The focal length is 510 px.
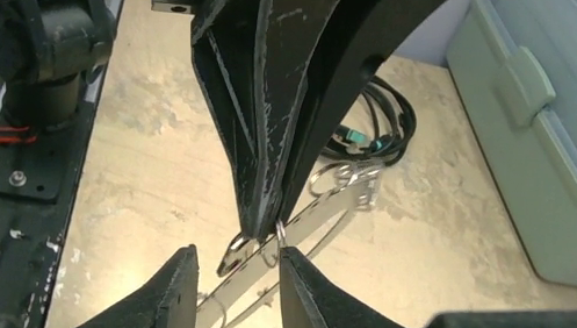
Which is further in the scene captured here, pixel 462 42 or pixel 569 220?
pixel 462 42

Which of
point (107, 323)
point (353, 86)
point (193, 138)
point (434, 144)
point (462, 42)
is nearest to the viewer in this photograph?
point (107, 323)

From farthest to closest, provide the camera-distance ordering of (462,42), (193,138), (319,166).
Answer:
(462,42) → (319,166) → (193,138)

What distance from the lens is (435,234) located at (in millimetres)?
565

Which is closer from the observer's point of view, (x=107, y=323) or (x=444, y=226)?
(x=107, y=323)

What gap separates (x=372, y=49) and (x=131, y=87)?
17.16 inches

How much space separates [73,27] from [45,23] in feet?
0.07

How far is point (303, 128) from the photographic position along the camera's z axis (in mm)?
170

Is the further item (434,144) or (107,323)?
(434,144)

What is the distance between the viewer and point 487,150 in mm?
675

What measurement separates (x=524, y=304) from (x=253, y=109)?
0.49 meters

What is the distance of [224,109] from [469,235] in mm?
460

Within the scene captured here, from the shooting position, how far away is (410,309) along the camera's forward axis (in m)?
0.49

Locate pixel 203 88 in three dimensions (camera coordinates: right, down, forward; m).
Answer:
(-0.034, -0.030, 0.200)

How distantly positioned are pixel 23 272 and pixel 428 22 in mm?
649

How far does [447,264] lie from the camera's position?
54.2 centimetres

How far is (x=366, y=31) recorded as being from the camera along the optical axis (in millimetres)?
144

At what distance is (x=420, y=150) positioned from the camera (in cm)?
64.9

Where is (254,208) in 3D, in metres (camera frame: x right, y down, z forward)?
(-0.013, 0.016, 0.185)

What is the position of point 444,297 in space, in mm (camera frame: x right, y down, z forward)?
(151, 130, 513)

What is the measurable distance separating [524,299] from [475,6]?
409mm

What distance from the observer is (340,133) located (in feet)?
1.81

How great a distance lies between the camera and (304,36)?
0.461ft
